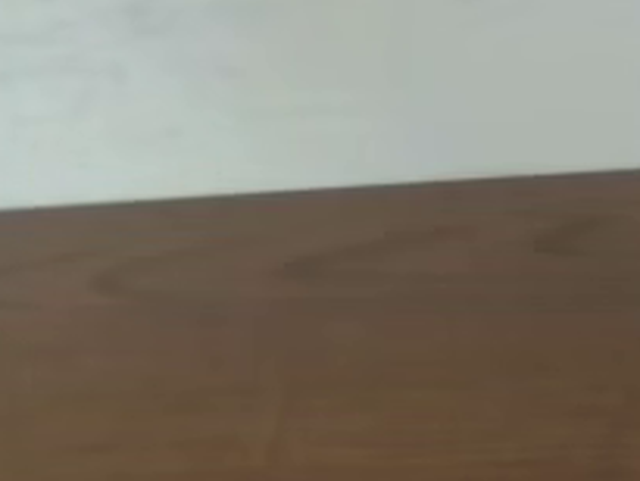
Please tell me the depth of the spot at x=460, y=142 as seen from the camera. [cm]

58.3

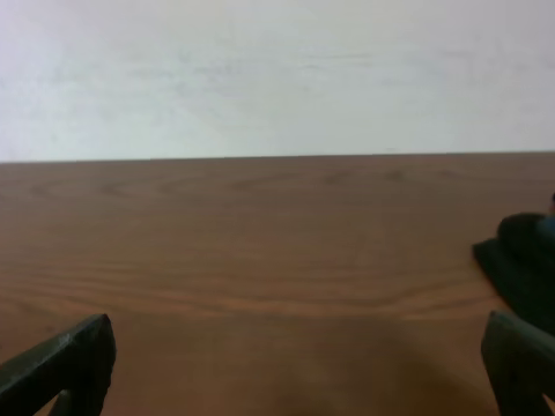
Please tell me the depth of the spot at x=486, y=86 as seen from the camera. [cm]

52.0

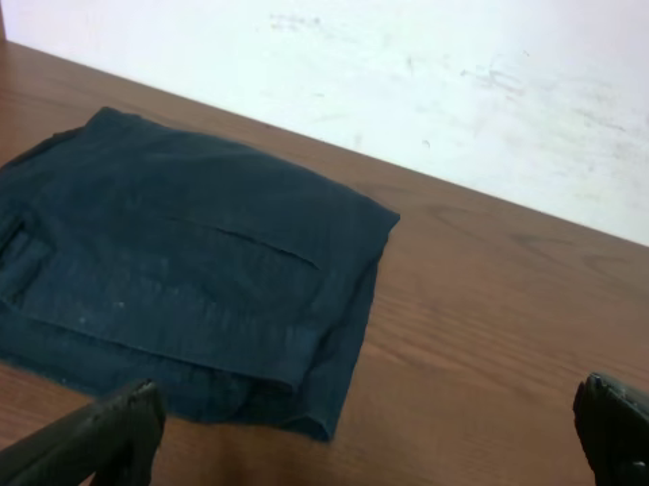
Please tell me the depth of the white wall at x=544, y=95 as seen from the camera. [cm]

49.9

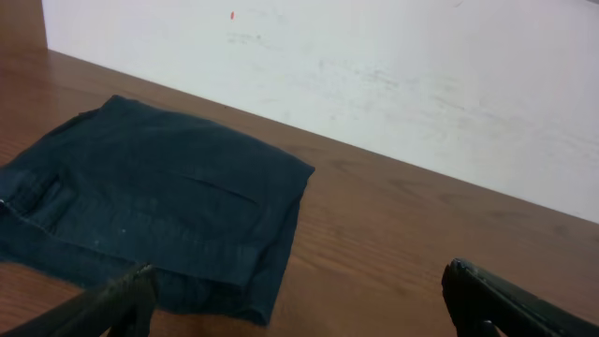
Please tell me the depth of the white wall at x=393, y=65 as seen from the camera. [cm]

53.2

